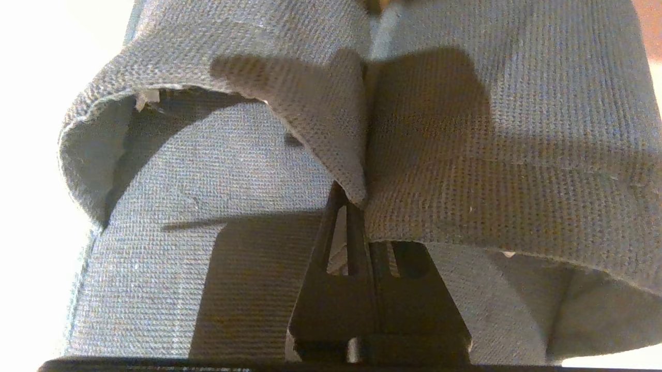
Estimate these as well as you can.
Q1. How far does pixel x=39, y=305 lie from the point of view of this shot?
(A) 12.2 cm (B) 3.7 cm (C) 6.7 cm (D) 21.9 cm
A1. (D)

